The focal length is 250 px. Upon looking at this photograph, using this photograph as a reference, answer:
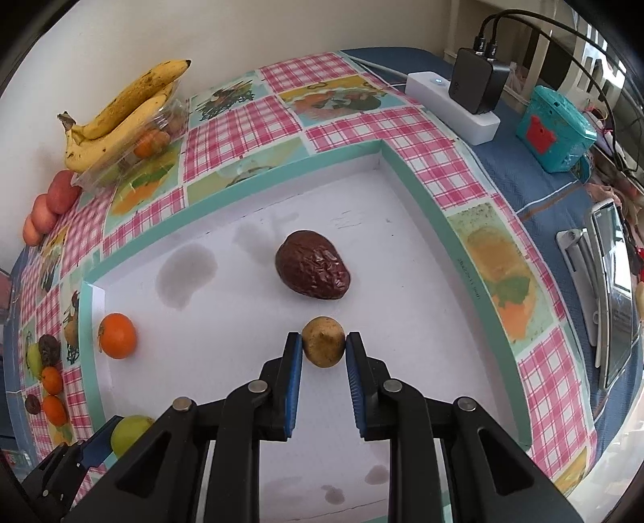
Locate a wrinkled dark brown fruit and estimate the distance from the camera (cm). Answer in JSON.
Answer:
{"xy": [312, 270], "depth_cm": 13.2}

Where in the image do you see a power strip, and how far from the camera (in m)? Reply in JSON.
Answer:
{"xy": [450, 107], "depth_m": 0.184}

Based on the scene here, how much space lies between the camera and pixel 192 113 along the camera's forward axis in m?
0.268

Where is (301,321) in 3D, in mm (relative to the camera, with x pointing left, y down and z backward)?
(12, 27, -148)

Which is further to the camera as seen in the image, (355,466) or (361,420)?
(355,466)

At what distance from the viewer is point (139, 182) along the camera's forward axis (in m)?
0.219

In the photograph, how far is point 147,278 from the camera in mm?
173

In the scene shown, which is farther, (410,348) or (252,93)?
(252,93)

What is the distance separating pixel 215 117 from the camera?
0.819 ft

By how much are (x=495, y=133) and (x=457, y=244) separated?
20.4cm

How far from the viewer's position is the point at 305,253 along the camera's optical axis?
0.132m

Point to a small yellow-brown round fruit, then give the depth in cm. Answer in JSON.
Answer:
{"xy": [323, 341], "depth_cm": 11.5}

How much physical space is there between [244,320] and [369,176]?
0.140 m

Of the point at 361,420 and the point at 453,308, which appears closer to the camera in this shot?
the point at 361,420

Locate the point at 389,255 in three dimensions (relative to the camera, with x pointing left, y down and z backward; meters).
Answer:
(-0.044, -0.014, -0.157)

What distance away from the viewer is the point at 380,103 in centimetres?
20.7

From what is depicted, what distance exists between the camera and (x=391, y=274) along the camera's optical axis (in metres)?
0.153

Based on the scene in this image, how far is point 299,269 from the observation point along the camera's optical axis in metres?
0.133

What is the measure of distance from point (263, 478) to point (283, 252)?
0.144m

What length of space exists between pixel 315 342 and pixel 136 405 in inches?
6.45
